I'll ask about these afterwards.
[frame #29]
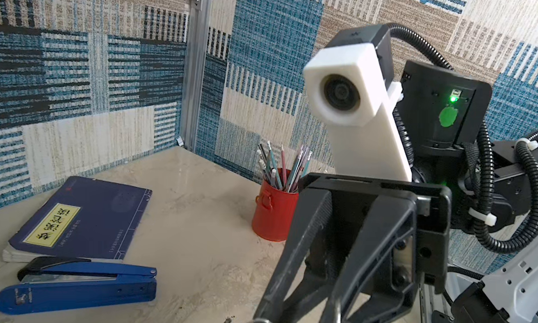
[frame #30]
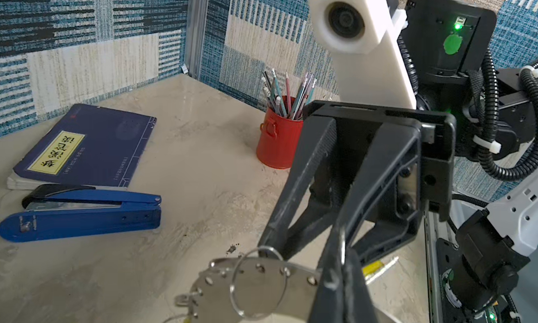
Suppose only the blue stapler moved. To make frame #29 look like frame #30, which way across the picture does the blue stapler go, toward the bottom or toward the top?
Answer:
Toward the top
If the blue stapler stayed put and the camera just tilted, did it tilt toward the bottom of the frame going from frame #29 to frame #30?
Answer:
Yes
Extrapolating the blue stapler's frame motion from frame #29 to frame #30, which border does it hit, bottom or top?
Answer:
Top
